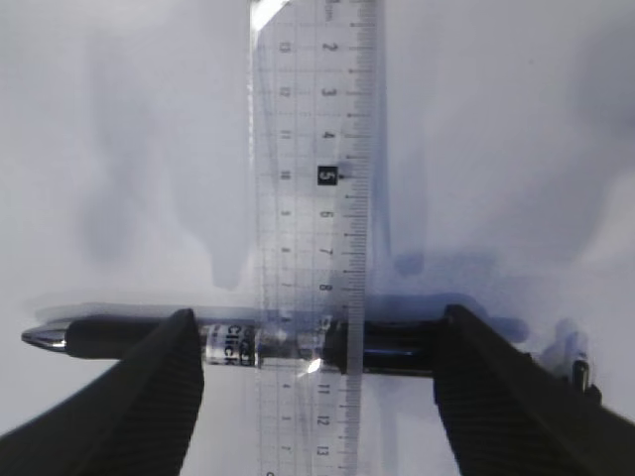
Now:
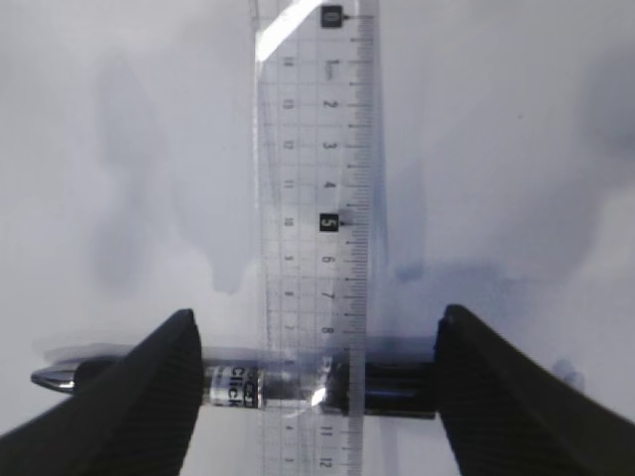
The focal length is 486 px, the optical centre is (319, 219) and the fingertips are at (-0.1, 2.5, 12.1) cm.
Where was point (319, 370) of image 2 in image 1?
[317, 328]
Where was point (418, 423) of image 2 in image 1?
[417, 382]
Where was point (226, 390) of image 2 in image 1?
[222, 348]
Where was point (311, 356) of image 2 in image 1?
[308, 314]
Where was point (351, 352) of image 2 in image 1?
[350, 310]
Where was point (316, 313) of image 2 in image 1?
[314, 270]
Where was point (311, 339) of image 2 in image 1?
[308, 297]
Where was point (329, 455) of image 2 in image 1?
[327, 413]
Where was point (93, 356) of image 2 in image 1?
[85, 316]
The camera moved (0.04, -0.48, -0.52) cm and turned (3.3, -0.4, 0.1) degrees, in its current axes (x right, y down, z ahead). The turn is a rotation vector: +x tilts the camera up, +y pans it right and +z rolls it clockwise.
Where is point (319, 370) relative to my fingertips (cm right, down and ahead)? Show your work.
Same point in image 1: (317, 328)
Lens distortion: small
With the camera's turn undone = (317, 328) rotated by (-3.3, 0.4, -0.1) degrees = (321, 358)
Disparity in y = 358 − 370 = -12 px
Pixels from centre = 358 − 219 = 139 px
Depth = (focal length × move down − pixels from centre × move ahead) ÷ disparity = (486 × (-0.48) − 139 × (-0.52)) ÷ (-12) = (-233.28 − (-72.28)) ÷ (-12) = -161 ÷ (-12) = 13.4 cm
Right of the camera = (x − centre x) × depth ÷ focal length = (319 − 319) × 13.4 ÷ 486 = 0.0 cm
Down from the camera = (y − centre y) × depth ÷ focal length = (370 − 219) × 13.4 ÷ 486 = 4.2 cm
Offset = (right, down, depth) − fingertips = (0.0, 4.2, 13.4) − (-0.1, 2.5, 12.1) = (0.1, 1.7, 1.3) cm
Is that point where the fingertips would close? no
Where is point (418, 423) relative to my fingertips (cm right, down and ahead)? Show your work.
Same point in image 1: (417, 382)
Lens distortion: small
With the camera's turn undone = (417, 382) rotated by (-3.3, 0.4, -0.1) degrees = (423, 414)
Disparity in y = 414 − 423 = -9 px, too small to triangulate
Estimated depth ≈ 15.0 cm
Right of the camera = (x − centre x) × depth ÷ focal length = (418 − 319) × 15.0 ÷ 486 = 3.1 cm
Down from the camera = (y − centre y) × depth ÷ focal length = (423 − 219) × 15.0 ÷ 486 = 6.3 cm
Offset = (right, down, depth) − fingertips = (3.1, 6.3, 15.0) − (-0.1, 2.5, 12.1) = (3.2, 3.8, 2.9) cm
Is that point where the fingertips would close? no
